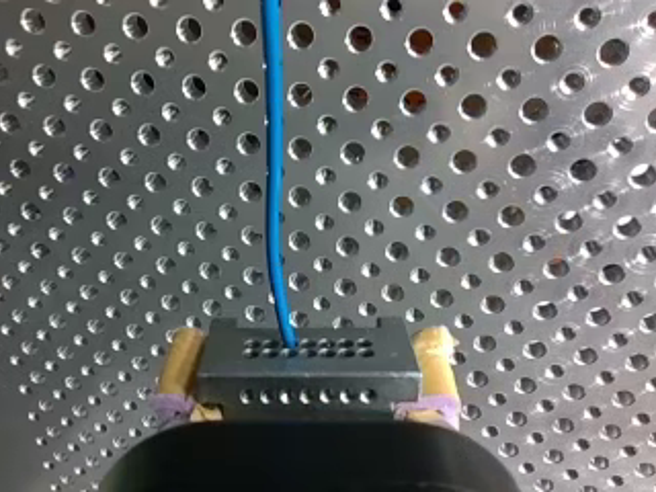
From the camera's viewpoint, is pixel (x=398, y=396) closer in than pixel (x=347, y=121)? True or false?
true
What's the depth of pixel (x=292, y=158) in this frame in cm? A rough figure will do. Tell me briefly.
Pixel (x=292, y=158) is at a depth of 23 centimeters.
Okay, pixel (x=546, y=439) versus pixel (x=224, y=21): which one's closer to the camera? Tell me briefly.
Comparing pixel (x=546, y=439) and pixel (x=224, y=21), the smaller distance from the camera belongs to pixel (x=224, y=21).
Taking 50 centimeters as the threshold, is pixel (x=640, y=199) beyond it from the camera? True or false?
false
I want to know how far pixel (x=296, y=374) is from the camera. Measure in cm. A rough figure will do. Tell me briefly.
Seen from the camera, pixel (x=296, y=374) lies at a depth of 12 centimeters.
